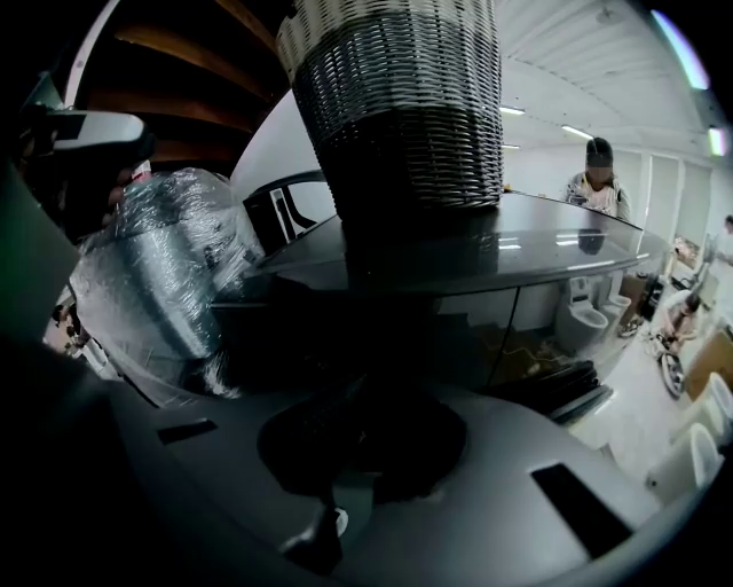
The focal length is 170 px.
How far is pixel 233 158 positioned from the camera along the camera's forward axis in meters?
1.03

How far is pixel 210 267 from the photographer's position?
32.5 centimetres

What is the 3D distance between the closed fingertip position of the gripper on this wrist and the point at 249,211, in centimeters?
109.6

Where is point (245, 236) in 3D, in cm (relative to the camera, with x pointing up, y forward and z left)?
(16.0, 46.4, 39.4)

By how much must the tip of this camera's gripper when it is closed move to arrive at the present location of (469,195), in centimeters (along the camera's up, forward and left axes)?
(17.2, 8.4, -13.4)

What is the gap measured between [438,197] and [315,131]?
23.0 centimetres

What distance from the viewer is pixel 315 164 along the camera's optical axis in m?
1.15

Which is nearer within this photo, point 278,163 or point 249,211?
point 249,211

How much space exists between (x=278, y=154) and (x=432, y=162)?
152.9cm

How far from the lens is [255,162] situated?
1.11 metres

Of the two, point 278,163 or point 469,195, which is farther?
point 278,163

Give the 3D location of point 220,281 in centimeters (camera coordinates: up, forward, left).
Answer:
(1.5, 35.2, 37.5)

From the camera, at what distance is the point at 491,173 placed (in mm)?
192

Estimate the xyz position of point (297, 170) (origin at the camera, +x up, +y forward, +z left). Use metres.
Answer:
(0.939, 1.168, 0.589)

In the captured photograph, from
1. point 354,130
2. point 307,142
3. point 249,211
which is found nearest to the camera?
point 354,130

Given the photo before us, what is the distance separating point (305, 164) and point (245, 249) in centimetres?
110.0

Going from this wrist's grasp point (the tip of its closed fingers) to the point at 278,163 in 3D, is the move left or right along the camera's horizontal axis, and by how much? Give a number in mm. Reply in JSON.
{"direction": "left", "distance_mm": 741}

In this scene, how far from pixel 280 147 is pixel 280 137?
8.5 cm

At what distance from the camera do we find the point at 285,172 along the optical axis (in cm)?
117.5

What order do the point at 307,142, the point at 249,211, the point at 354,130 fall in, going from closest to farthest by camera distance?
the point at 354,130 → the point at 249,211 → the point at 307,142

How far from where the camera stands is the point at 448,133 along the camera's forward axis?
0.513ft

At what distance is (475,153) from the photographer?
170 millimetres

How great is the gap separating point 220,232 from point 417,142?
503mm

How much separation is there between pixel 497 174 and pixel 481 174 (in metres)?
0.05

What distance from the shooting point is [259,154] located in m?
1.07

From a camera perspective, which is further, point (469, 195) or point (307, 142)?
point (307, 142)
